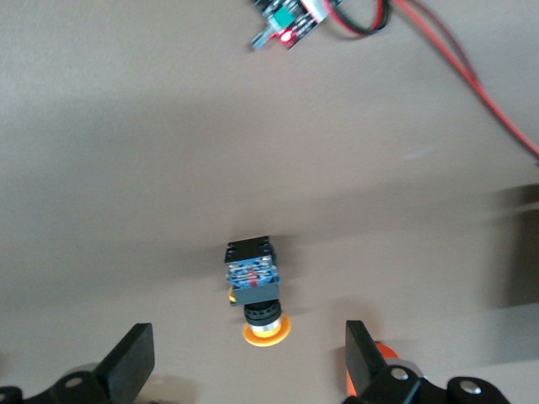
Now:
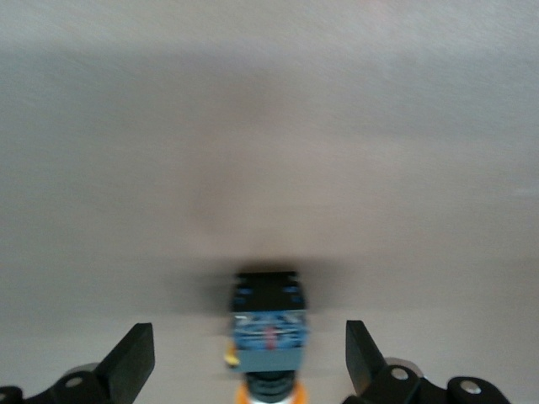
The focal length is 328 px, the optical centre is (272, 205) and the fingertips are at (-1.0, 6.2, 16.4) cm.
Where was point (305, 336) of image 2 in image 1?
[275, 273]
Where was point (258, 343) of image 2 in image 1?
[245, 283]
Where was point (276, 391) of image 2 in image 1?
[265, 316]
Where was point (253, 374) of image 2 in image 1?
[246, 307]
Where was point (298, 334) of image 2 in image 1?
[271, 273]
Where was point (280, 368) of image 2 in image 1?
[263, 299]
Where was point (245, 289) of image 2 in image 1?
[232, 250]
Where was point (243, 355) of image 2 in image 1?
[236, 293]
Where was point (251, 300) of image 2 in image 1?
[236, 255]
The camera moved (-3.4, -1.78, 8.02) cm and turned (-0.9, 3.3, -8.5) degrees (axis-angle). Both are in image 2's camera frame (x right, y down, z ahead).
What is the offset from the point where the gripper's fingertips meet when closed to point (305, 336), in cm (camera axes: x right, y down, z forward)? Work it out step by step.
In image 1: (275, 273)
Lens distortion: small
With the camera's turn undone = (275, 273) rotated by (0.9, -3.3, 8.5) degrees = (246, 266)
Parallax in y = 266 − 336 = -70 px
Pixels from centre = 266 − 205 = 61 px
Depth = (focal length × move down − pixels from centre × move ahead) ÷ parallax = (328 × (-1.78) − 61 × 8.02) ÷ (-70) = (-583.84 − 489.22) ÷ (-70) = -1073.06 ÷ (-70) = 15.3 cm
Right of the camera = (x − centre x) × depth ÷ focal length = (305 − 272) × 15.3 ÷ 328 = 1.5 cm
Down from the camera = (y − centre y) × depth ÷ focal length = (336 − 205) × 15.3 ÷ 328 = 6.1 cm
Offset = (right, down, depth) − fingertips = (1.5, 6.1, 15.3) − (-1.0, 6.2, 16.4) = (2.5, -0.1, -1.1) cm
If I closed now, would that point be between the fingertips? maybe
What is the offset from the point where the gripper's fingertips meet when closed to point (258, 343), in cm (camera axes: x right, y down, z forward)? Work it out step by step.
In image 1: (245, 283)
Lens distortion: small
With the camera's turn undone = (245, 283) rotated by (0.9, -3.3, 8.5) degrees = (215, 272)
Parallax in y = 272 − 343 = -71 px
Pixels from centre = 272 − 205 = 67 px
Depth = (focal length × move down − pixels from centre × move ahead) ÷ parallax = (328 × (-1.78) − 67 × 8.02) ÷ (-71) = (-583.84 − 537.34) ÷ (-71) = -1121.18 ÷ (-71) = 15.8 cm
Right of the camera = (x − centre x) × depth ÷ focal length = (258 − 272) × 15.8 ÷ 328 = -0.7 cm
Down from the camera = (y − centre y) × depth ÷ focal length = (343 − 205) × 15.8 ÷ 328 = 6.6 cm
Offset = (right, down, depth) − fingertips = (-0.7, 6.6, 15.8) − (-1.0, 6.2, 16.4) = (0.3, 0.4, -0.6) cm
If I closed now, would that point be between the fingertips? yes
